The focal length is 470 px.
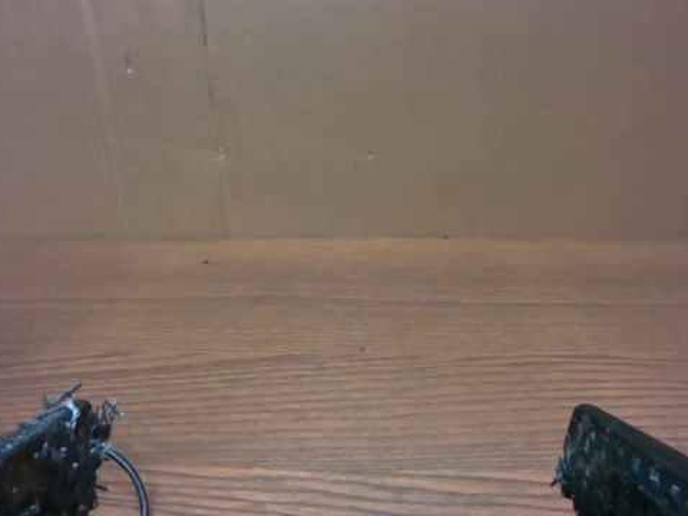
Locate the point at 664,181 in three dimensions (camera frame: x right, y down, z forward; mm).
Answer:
(413, -99, 597)

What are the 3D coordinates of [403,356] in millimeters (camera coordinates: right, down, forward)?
(51, 85, 404)

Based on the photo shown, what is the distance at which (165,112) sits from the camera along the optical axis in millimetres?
580

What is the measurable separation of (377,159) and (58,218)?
0.45m

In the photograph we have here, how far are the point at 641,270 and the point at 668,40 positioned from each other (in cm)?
26.4

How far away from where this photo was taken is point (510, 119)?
1.872 feet

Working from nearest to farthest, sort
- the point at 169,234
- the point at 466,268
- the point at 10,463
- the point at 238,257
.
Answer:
the point at 10,463 < the point at 466,268 < the point at 238,257 < the point at 169,234

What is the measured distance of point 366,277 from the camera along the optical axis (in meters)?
0.53

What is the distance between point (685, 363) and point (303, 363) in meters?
0.32

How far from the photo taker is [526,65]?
1.782ft

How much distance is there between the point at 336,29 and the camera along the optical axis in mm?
535

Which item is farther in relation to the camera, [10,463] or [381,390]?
[381,390]

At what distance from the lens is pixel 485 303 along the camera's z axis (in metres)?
0.48

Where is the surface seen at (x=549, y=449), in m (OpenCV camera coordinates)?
(0.138, 0.129, 0.312)

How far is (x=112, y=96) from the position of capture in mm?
573

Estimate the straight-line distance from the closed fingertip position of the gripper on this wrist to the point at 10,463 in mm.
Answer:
56

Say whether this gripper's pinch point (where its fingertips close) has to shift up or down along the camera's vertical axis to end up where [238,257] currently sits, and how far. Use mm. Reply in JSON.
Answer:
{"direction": "up", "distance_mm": 35}

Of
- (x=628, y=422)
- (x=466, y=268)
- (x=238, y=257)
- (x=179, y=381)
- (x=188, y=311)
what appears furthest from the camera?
(x=238, y=257)

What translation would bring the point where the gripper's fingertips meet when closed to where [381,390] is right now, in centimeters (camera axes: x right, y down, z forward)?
(3.0, 7.0, 27.1)

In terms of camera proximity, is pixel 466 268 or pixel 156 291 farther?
pixel 466 268

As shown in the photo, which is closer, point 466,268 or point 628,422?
point 628,422

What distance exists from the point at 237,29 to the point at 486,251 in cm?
40.2

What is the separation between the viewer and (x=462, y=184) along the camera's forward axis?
60.7 cm

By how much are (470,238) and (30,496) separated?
0.60 meters

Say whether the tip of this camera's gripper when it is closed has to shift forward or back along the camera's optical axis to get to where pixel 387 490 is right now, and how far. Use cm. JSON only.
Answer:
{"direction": "forward", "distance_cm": 19.1}

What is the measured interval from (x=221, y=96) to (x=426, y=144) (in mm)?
261

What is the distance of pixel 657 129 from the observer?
0.57 meters
